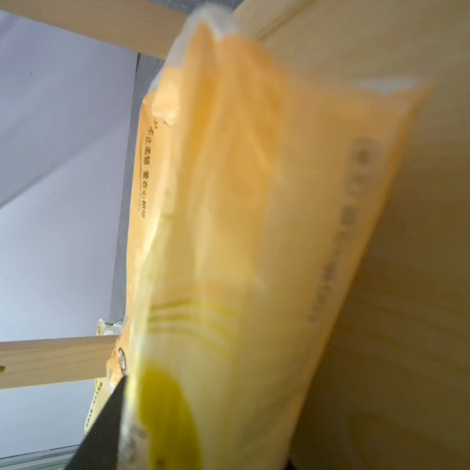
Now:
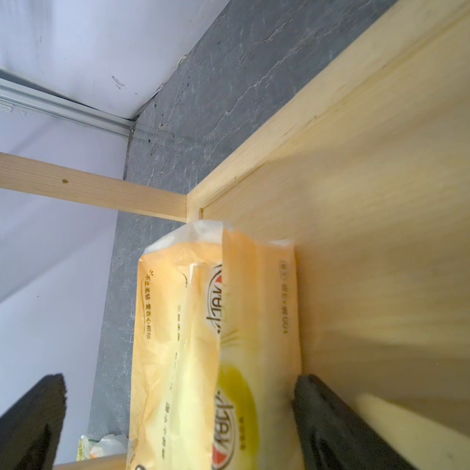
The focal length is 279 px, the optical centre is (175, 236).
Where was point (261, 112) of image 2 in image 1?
out of view
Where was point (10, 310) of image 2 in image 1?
[28, 204]
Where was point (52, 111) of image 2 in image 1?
out of view
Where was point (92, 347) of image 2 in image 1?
[110, 245]
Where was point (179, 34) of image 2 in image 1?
out of view
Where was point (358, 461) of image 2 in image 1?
on the gripper
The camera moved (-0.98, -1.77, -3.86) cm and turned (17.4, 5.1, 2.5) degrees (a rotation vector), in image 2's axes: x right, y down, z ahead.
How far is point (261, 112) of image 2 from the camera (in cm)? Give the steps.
Match in image 1: out of view, so can't triangulate
Depth by eye ≈ 18.0 cm
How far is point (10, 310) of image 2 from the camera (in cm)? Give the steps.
Match in image 1: (28, 204)
Lens distortion: small, but non-square pixels can throw off triangulation
Depth by eye ≈ 54.9 cm
